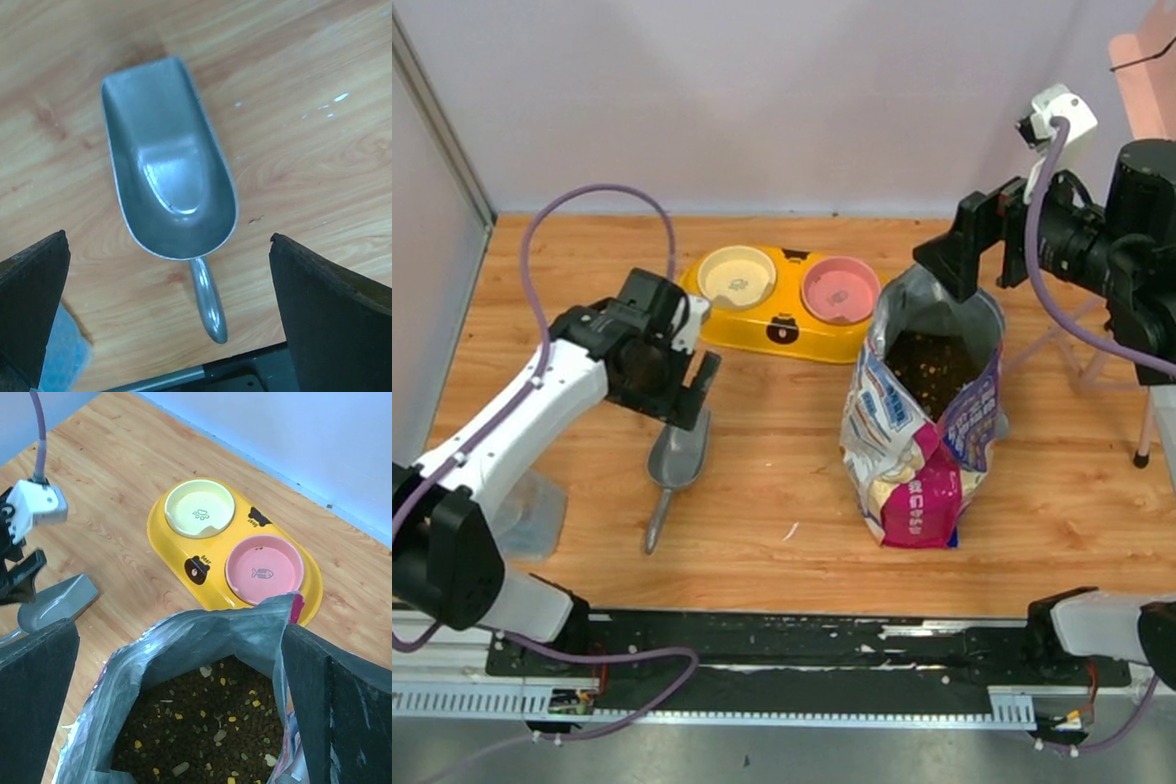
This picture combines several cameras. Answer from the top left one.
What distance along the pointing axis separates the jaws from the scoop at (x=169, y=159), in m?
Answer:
0.108
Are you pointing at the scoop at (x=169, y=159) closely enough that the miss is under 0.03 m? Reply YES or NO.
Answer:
NO
